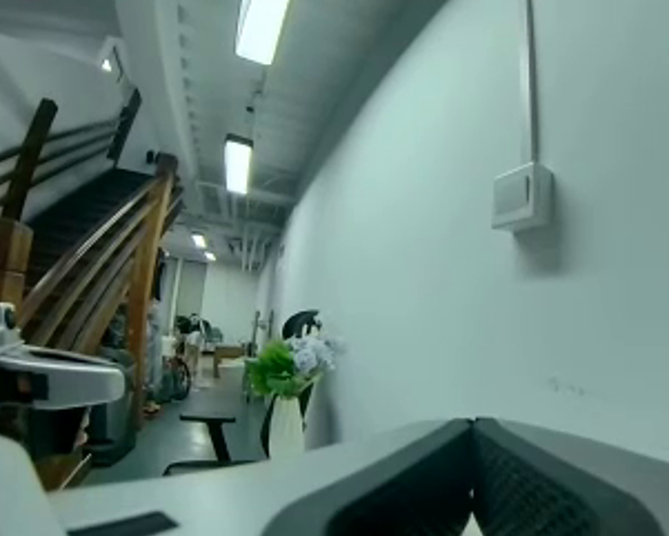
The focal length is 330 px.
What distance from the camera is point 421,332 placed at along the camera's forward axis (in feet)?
2.371

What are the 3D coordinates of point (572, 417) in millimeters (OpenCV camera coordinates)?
(271, 191, 315)

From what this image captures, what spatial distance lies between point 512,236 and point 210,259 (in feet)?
22.192

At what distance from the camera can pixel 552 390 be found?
1.159 feet

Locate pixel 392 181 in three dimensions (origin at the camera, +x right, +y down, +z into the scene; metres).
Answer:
(0.170, -0.274, 1.045)

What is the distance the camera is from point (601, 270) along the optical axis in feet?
0.993

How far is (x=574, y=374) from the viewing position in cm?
32.3

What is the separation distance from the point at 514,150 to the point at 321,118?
2513 millimetres

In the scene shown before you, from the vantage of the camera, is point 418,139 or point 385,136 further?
point 385,136

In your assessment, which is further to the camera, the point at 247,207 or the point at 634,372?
the point at 247,207

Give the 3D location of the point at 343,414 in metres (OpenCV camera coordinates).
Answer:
(0.008, 0.533, 1.223)

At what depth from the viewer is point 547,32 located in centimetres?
43.4

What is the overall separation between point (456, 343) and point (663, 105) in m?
0.509

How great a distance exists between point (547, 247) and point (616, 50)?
0.308m

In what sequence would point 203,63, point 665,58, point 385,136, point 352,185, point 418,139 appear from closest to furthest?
point 665,58
point 418,139
point 385,136
point 352,185
point 203,63

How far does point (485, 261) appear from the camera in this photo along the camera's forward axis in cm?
53.0

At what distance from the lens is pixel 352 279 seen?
1.297 meters

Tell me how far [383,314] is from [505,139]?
1.940ft

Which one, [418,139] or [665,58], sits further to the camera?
[418,139]

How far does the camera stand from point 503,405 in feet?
1.444

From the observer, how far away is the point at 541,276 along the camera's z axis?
400 mm

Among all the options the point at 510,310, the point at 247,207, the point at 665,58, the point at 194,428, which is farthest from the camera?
the point at 247,207

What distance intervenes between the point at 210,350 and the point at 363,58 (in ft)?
18.422
